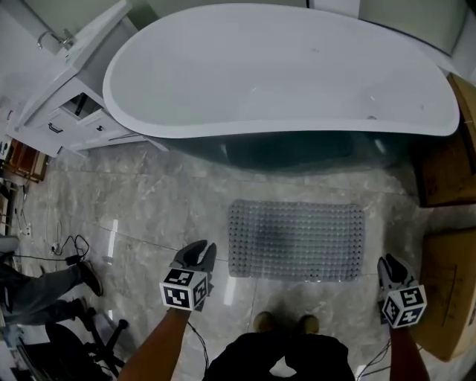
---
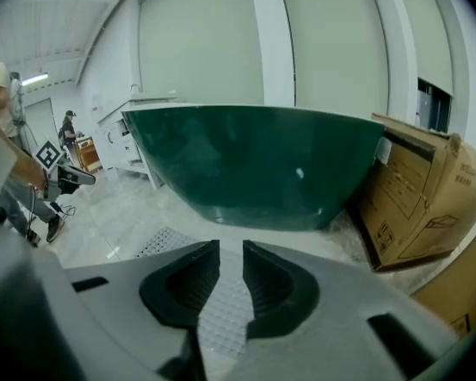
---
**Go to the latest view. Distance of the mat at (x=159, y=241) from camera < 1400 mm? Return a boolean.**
true

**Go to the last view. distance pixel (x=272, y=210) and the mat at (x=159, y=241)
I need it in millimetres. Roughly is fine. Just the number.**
579

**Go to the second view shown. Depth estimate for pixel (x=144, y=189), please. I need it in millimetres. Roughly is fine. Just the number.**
1086

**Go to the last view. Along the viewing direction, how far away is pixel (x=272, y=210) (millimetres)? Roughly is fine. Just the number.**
517

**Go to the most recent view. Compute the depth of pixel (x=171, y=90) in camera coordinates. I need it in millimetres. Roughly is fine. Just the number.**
1098

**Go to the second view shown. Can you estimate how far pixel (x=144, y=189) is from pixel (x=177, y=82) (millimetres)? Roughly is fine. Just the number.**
1181

